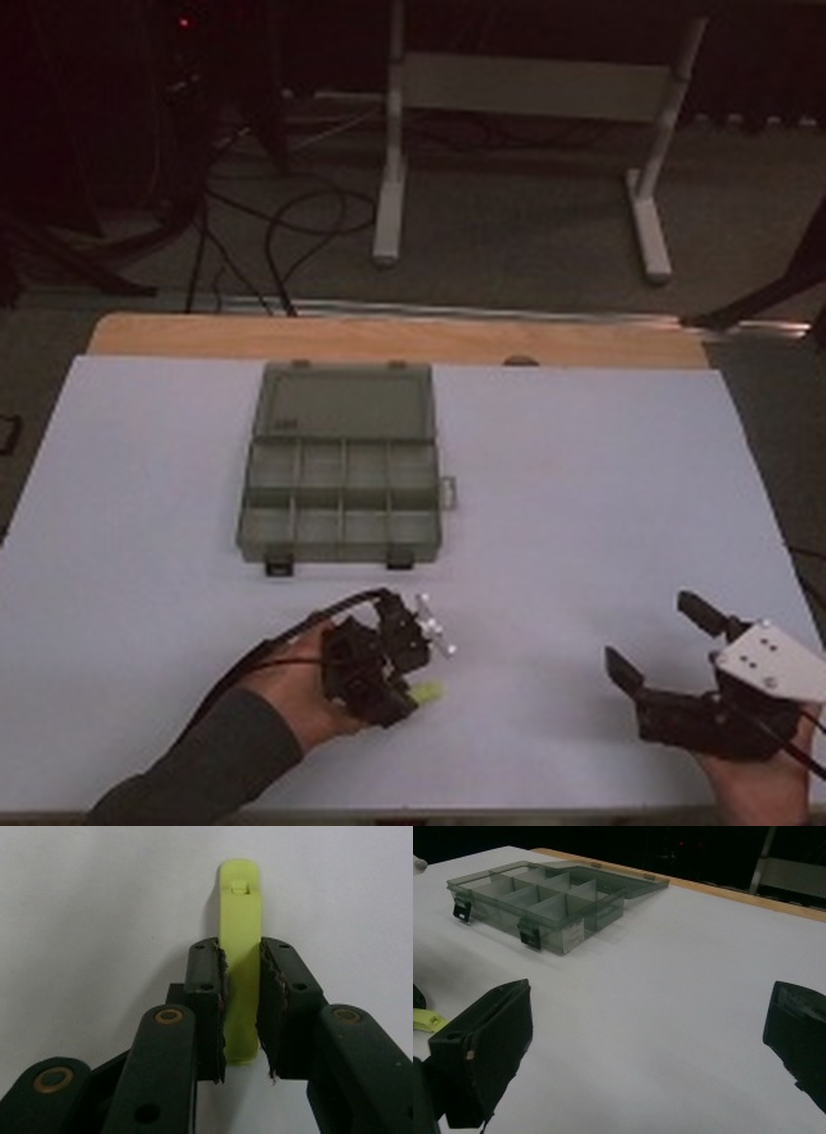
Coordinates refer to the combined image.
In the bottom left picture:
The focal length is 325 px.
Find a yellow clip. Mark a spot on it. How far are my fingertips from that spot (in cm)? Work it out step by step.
Where the fingertips would meet: pixel (236, 976), depth ≈ 11.4 cm
Yellow clip: pixel (241, 949), depth ≈ 8.8 cm
Forward = object depth − fingertip depth = 8.8 − 11.4 = -2.6 cm
Right of the fingertips ≈ -0.1 cm
Down from the fingertips ≈ -0.9 cm
Distance = √(forward² + right² + down²) = √((-2.6)² + (-0.1)² + (-0.9)²) = 2.8 cm
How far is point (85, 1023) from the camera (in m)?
0.11
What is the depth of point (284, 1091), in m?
0.11
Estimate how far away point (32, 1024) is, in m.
0.11
